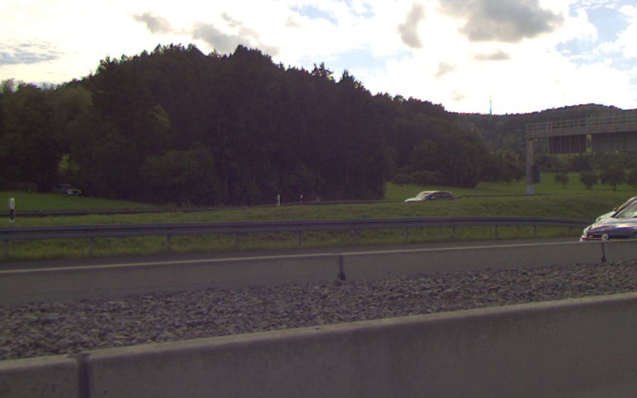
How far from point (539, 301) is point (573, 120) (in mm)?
74753

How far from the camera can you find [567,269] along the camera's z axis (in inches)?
252

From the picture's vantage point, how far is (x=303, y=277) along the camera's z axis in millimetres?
5773

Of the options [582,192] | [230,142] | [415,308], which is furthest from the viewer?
[230,142]

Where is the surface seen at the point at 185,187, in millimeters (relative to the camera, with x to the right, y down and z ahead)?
(-14389, -1186, 74027)

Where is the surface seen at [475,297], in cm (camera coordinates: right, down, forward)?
(112, 67, 490)

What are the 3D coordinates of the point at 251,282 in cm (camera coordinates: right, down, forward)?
(-54, 65, 554)

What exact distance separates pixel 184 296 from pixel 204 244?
46.6 feet

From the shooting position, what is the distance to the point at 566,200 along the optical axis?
34.9m

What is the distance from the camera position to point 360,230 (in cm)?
2506

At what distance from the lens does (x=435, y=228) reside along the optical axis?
27.0 metres

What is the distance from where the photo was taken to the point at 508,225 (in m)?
28.9

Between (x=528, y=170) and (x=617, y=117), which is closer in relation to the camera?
(x=617, y=117)

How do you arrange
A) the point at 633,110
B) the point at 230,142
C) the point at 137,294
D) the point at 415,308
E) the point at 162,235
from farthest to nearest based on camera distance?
1. the point at 230,142
2. the point at 633,110
3. the point at 162,235
4. the point at 137,294
5. the point at 415,308

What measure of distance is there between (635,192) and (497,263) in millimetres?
38773

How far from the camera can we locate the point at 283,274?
225 inches

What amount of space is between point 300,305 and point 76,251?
541 inches

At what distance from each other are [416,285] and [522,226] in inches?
980

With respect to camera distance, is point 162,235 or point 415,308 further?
point 162,235

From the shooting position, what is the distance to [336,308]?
4384 mm

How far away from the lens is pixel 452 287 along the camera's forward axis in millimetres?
5244

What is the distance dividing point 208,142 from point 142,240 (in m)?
58.8

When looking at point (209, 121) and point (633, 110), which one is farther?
point (209, 121)
